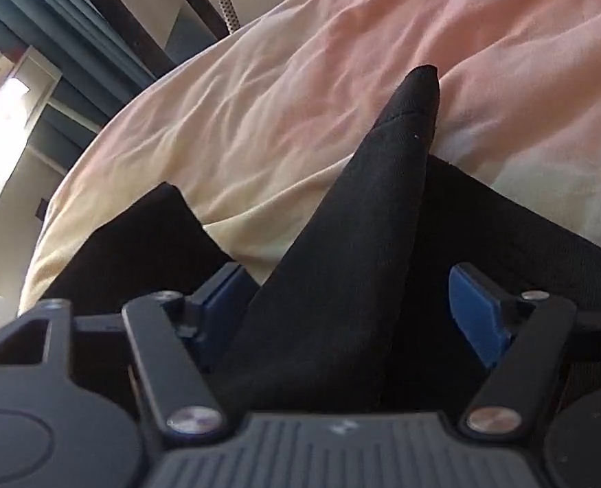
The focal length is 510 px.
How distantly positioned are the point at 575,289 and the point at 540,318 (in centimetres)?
7.6

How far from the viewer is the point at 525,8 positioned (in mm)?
243

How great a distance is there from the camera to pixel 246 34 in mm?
409

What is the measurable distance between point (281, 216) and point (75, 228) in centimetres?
25.1

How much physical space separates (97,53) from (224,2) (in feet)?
2.858

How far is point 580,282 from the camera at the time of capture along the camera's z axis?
0.147m

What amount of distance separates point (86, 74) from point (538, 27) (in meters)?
1.710

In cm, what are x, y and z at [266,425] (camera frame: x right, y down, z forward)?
(-0.5, 2.5, 6.7)

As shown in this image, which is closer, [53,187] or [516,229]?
[516,229]

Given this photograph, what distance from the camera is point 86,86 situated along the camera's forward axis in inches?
65.18

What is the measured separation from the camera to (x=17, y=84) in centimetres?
138.2

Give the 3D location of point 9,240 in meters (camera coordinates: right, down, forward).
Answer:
(-1.025, 0.029, 1.604)

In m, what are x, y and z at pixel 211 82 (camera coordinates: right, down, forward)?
(-0.077, -0.134, 0.411)

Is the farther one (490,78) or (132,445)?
(490,78)

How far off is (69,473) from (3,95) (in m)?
1.621

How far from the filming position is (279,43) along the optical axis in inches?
14.66

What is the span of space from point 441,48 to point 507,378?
0.798 feet

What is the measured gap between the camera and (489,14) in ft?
0.833

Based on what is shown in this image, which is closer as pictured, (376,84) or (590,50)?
(590,50)

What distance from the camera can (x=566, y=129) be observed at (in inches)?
8.10

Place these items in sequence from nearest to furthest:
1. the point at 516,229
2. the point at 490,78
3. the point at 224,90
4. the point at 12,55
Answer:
1. the point at 516,229
2. the point at 490,78
3. the point at 224,90
4. the point at 12,55

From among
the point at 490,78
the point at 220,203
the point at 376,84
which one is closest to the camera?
the point at 490,78

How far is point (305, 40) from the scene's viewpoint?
1.177 ft
